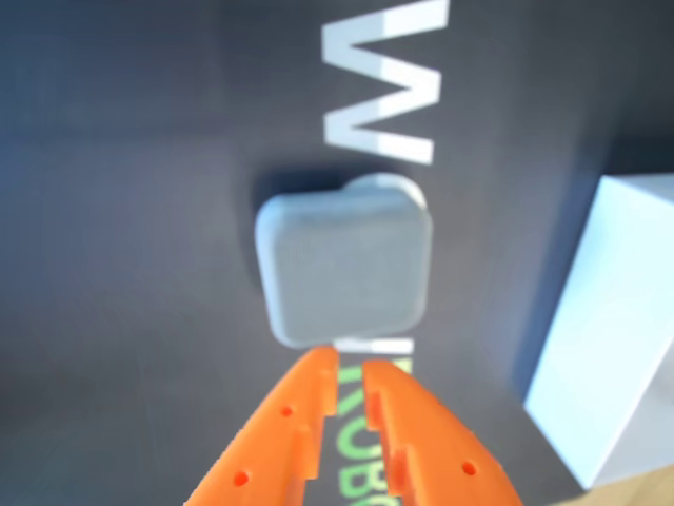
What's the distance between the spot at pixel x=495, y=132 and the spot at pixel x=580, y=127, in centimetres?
Close to 4.3 centimetres.

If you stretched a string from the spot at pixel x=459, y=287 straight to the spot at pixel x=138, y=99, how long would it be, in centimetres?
Straight line: 16.9 centimetres.

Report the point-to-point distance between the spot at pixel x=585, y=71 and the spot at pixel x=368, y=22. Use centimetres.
9.5 centimetres or so.

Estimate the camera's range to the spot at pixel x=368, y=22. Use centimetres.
The spot at pixel x=368, y=22 sits about 9.1 centimetres away.

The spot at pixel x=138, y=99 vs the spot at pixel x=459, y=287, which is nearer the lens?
It's the spot at pixel x=138, y=99.

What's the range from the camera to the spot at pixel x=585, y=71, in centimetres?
The depth is 10.6 centimetres.

